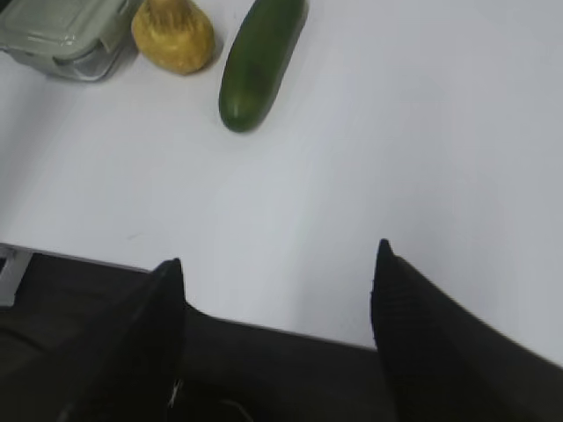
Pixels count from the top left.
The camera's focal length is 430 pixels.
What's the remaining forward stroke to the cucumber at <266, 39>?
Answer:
Approx. 30.6 cm.
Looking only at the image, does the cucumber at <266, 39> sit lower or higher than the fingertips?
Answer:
Higher.
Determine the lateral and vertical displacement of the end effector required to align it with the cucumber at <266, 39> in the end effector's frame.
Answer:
Left 0.5 cm and up 4.0 cm.
